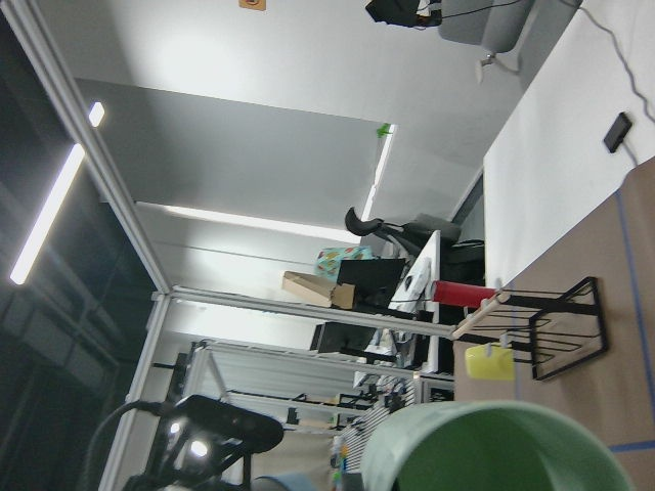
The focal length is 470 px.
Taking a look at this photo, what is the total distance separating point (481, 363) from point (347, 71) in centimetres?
257.2

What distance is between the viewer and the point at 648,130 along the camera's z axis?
0.900 metres

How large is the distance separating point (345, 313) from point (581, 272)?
754mm

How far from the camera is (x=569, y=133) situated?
3.918ft

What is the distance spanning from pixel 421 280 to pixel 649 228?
5.501 ft

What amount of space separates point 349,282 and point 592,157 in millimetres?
1415

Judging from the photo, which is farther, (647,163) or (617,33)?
(617,33)

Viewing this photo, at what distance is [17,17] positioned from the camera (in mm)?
621

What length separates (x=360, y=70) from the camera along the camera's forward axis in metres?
3.060

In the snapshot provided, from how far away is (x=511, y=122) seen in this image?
5.200ft

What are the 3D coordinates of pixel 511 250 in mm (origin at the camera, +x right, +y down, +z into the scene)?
(552, 19, 1422)

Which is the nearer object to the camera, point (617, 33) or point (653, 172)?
point (653, 172)

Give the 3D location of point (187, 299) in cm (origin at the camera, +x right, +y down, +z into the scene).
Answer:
(-43.5, 17.3, 146.9)

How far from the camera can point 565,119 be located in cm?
122.9

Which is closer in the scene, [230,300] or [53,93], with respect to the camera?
[53,93]

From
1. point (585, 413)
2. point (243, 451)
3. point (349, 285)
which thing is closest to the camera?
point (243, 451)

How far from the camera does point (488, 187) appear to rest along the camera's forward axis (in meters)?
1.680

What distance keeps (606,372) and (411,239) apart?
6.672 feet

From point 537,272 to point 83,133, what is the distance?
3.073ft

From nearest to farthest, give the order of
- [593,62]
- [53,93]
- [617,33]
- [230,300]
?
[53,93] < [617,33] < [593,62] < [230,300]

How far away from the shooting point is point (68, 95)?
71.2 cm

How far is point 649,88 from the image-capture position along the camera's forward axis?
3.003 feet

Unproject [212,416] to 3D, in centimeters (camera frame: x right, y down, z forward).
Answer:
(-8.6, 12.9, 35.0)
